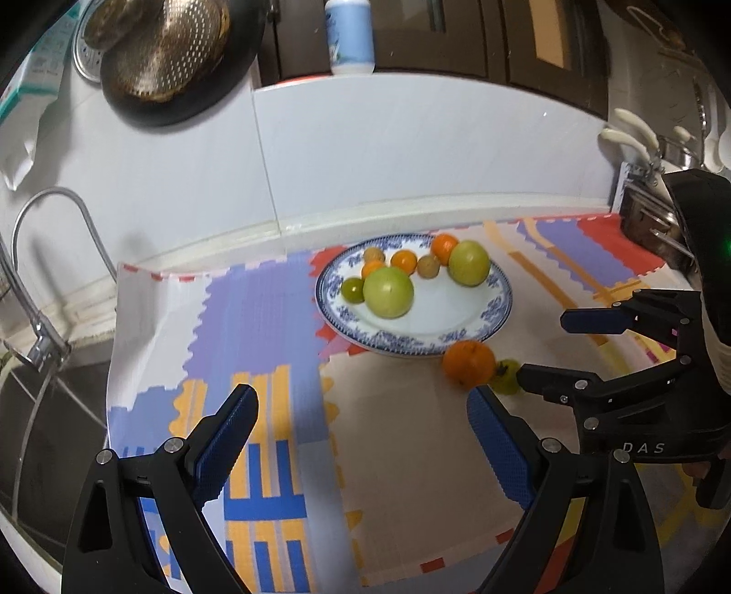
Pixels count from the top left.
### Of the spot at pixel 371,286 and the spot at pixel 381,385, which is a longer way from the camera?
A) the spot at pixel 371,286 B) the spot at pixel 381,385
A

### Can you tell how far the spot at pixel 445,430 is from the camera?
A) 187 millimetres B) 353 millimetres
A

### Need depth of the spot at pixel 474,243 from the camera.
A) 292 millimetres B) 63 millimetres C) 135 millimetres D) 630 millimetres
A

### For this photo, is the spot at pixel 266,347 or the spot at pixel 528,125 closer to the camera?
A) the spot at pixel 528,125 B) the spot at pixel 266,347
B

